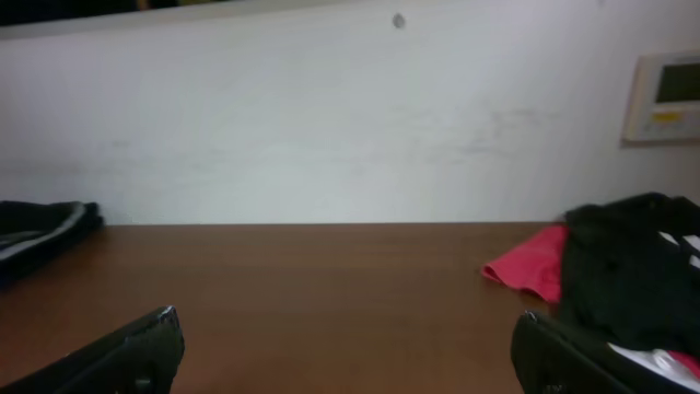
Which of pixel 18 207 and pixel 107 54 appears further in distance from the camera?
pixel 18 207

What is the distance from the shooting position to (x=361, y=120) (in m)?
0.610

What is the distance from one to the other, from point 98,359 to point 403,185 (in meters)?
0.597

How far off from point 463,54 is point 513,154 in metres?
0.188

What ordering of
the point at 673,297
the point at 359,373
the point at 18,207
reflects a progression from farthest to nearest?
the point at 18,207, the point at 673,297, the point at 359,373

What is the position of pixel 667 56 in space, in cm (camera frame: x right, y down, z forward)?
(46.6, -20.2, 51.1)

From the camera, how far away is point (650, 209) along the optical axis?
561 mm

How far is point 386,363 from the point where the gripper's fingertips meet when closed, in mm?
298

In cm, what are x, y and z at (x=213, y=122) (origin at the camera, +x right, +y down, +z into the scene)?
(-24.1, -13.3, 64.3)

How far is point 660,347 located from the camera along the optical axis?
13.17 inches

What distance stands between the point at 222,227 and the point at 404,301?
41.6cm

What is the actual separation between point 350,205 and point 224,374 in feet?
1.223

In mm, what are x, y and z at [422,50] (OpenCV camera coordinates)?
(120, -228, 558)

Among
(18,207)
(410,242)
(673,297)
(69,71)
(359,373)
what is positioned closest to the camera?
(359,373)

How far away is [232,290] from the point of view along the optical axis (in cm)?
49.9

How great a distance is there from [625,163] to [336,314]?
534 mm

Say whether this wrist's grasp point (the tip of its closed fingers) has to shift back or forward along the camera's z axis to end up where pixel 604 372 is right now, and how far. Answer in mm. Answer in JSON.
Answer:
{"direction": "back", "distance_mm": 32}

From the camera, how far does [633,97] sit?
537 millimetres

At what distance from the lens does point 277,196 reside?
0.680m

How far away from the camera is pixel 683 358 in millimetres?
321

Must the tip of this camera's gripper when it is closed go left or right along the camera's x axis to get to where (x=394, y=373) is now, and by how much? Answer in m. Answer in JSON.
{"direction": "right", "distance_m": 0.047}

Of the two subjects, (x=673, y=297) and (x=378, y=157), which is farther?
(x=378, y=157)

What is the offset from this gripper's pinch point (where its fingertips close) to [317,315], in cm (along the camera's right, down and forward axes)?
(-3.5, 11.2, 34.0)

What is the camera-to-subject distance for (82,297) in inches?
19.97

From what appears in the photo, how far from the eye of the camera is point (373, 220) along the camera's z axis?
0.671 meters

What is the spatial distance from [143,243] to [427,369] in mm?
561
